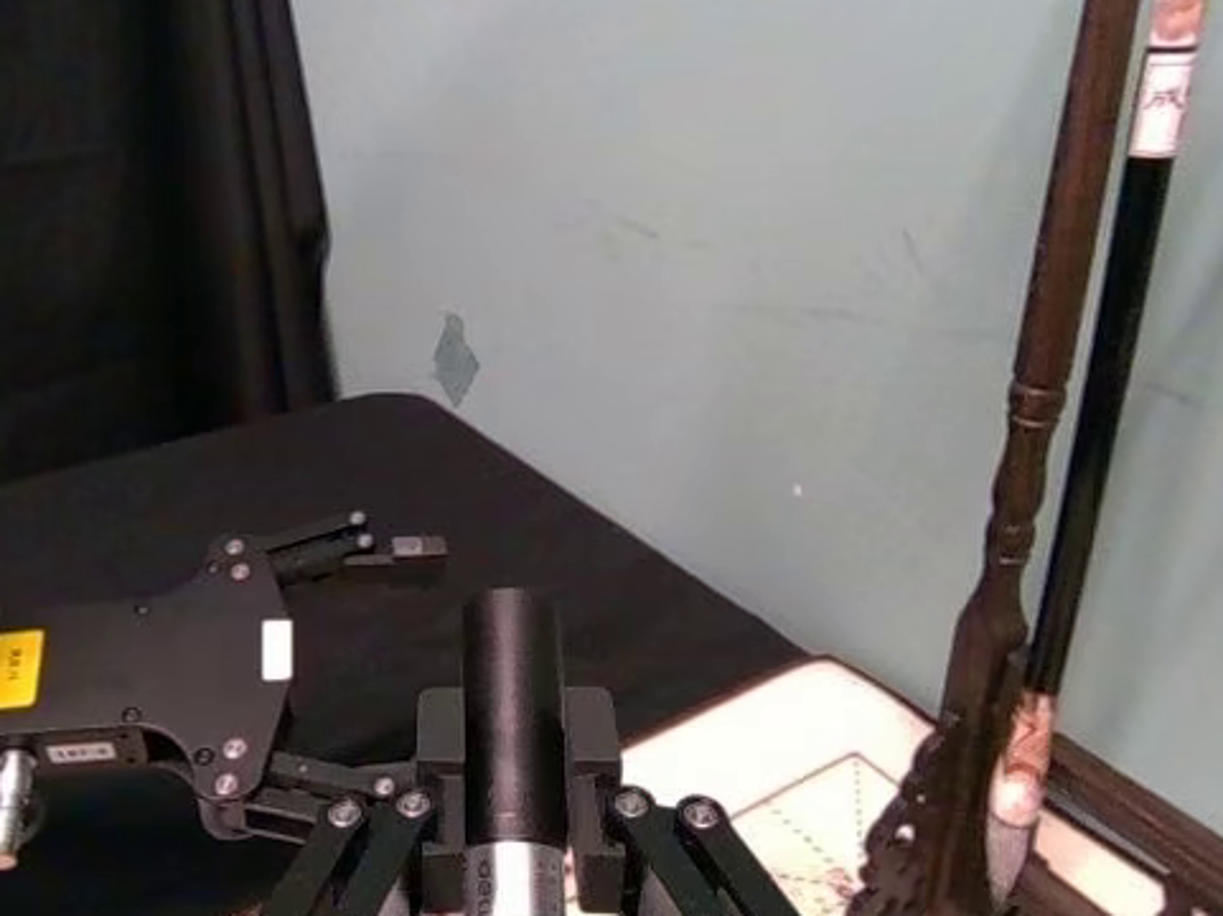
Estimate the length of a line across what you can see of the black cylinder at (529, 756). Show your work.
True size ≈ 1.5 cm
Endpoints: (466, 756), (565, 756)
Size in pixels = 565 - 466 = 99 px
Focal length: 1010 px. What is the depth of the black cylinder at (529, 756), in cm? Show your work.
Depth = focal length × true size / size in pixels = 1010 × 1.5 / 99 = 15.3 cm
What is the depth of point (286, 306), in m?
0.943
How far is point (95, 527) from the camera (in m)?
0.644
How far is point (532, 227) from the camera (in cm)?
62.2
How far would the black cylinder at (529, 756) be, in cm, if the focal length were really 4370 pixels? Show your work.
Depth = focal length × true size / size in pixels = 4370 × 1.5 / 99 = 66.2 cm
